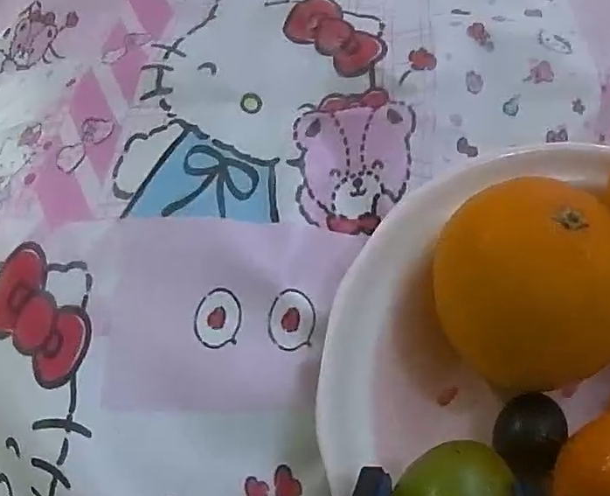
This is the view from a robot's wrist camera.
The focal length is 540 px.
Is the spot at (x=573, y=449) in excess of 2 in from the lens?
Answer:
Yes
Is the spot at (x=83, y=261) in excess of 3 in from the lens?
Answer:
Yes
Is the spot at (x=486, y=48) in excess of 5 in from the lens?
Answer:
Yes
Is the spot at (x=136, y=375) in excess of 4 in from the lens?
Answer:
Yes
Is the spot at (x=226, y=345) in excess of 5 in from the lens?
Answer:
Yes
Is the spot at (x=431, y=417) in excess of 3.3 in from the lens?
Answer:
Yes
